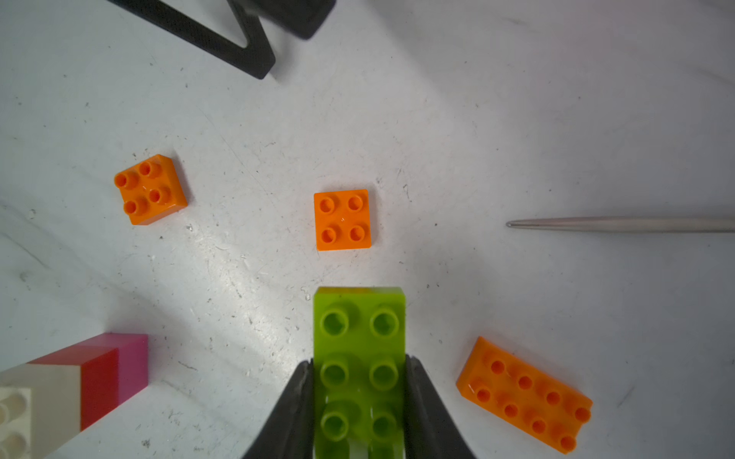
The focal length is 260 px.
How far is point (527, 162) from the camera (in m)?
0.153
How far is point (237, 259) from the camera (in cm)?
16.0
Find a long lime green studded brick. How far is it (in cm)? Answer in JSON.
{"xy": [358, 316], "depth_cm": 8.4}
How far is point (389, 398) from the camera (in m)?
0.084
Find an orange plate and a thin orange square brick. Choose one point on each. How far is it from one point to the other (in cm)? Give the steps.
Orange plate: at (498, 381), depth ≈ 14.1 cm
Thin orange square brick: at (149, 185), depth ≈ 15.3 cm
Difference in the image plane ≈ 22.6 cm
Depth difference = 15.3 - 14.1 = 1.2 cm
Straight-line distance = √(difference in the image plane² + depth difference²) = √(22.6² + 1.2²) = 22.6 cm
